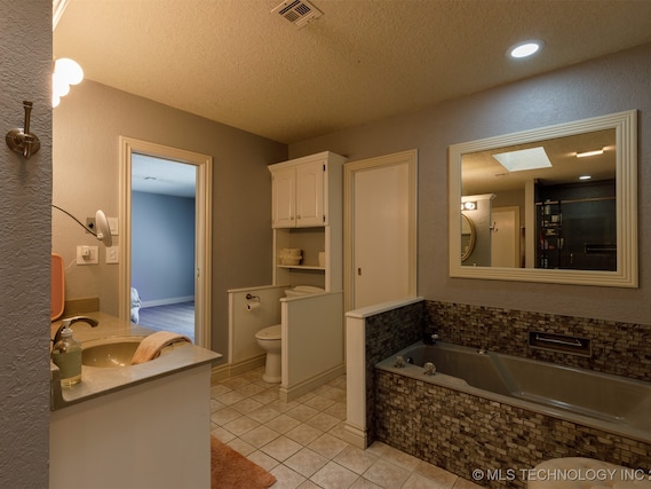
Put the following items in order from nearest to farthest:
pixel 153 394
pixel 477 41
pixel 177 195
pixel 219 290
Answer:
pixel 153 394, pixel 477 41, pixel 219 290, pixel 177 195

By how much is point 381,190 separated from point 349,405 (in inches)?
73.0

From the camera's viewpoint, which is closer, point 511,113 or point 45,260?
point 45,260

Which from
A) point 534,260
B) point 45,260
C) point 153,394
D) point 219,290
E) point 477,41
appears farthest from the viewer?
point 219,290

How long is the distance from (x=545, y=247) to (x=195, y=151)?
9.42 feet

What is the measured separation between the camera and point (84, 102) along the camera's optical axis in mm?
2226

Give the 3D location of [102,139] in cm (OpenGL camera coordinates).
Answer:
(-162, 76, -232)

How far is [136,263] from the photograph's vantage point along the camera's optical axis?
6.32 metres

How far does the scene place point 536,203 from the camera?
2.36 m

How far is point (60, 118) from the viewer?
6.97ft

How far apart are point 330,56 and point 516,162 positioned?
1.53m

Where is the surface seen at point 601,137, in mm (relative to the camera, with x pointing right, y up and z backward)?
(1728, 669, -2111)

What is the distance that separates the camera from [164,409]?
112cm

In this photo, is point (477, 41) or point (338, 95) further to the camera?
point (338, 95)

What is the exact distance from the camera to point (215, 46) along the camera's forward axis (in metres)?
1.92

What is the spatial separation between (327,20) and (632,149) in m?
1.94

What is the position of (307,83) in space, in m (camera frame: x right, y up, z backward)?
(-0.14, 1.18, -2.40)

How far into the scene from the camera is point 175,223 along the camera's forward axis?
6.97 meters

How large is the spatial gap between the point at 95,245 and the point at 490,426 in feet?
9.00

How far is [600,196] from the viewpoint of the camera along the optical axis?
2.12m

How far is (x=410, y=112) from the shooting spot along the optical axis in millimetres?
2906

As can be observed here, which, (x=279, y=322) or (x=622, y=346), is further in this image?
(x=279, y=322)

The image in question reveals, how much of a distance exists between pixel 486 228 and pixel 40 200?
2.60 m
